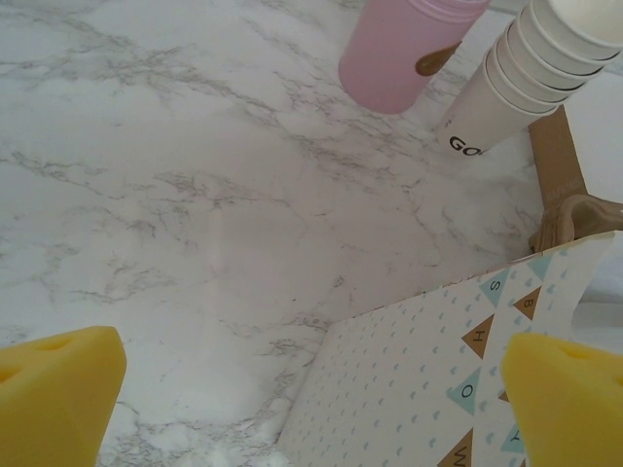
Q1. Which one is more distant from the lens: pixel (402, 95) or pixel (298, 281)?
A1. Pixel (402, 95)

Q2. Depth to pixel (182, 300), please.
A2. 33.1 centimeters

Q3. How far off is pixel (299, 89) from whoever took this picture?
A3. 43.6 centimeters

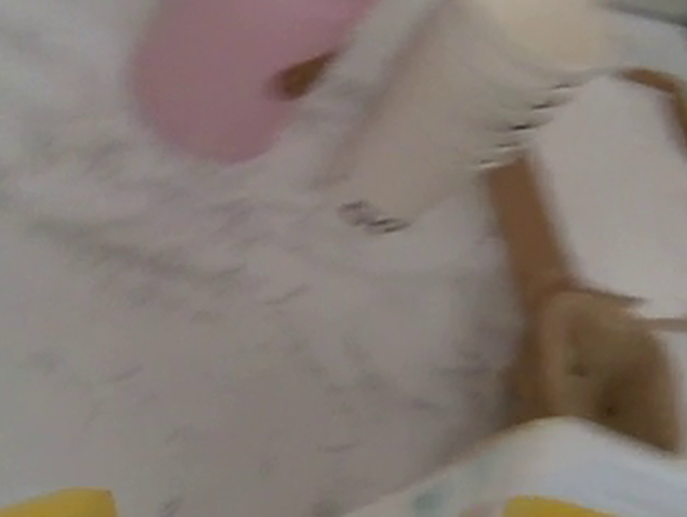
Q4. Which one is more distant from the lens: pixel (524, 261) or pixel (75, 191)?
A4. Pixel (524, 261)

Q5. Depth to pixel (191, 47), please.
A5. 46.5 centimeters

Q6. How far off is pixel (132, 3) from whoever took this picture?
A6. 56.0 centimeters

